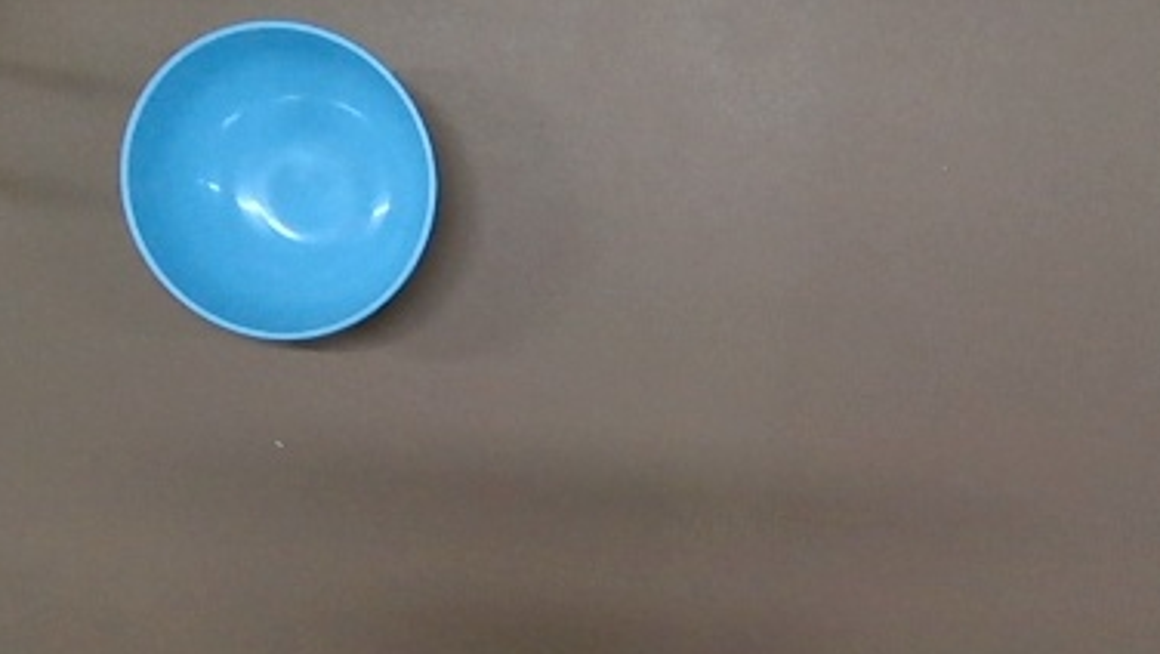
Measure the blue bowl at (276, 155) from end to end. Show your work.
True size: about 13.3 cm
Edges: (121, 180), (436, 180)
Size in pixels = 436 - 121 = 315 px
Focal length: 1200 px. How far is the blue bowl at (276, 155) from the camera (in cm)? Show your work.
Depth = focal length * true size / size in pixels = 1200 * 13.3 / 315 = 50.7 cm
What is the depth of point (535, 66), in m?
0.554
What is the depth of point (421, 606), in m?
0.590
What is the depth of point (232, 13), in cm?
54.8
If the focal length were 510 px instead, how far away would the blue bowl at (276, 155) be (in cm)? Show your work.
Depth = focal length * true size / size in pixels = 510 * 13.3 / 315 = 21.5 cm
